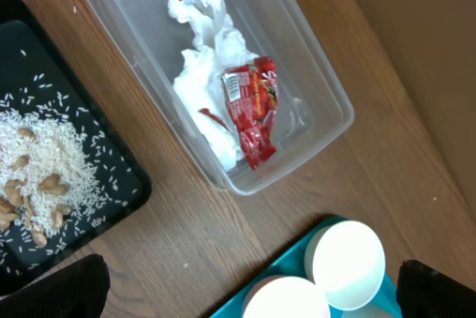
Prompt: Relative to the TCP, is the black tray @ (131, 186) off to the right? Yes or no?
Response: no

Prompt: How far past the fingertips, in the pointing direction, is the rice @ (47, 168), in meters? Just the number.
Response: 0.225

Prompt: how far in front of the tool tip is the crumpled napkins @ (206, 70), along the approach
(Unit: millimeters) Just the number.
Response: 313

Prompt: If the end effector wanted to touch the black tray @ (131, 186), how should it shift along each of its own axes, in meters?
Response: left: 0.150, down: 0.115, forward: 0.251

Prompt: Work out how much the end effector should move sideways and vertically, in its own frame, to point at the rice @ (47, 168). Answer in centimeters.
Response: left: 22.7, down: 7.8

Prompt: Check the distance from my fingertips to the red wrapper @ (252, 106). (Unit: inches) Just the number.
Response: 12.5

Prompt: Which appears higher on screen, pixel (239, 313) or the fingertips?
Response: the fingertips

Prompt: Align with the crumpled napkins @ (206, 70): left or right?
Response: left

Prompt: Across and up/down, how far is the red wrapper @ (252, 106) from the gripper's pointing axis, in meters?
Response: left: 0.002, down: 0.034

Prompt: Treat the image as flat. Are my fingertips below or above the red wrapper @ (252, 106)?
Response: below

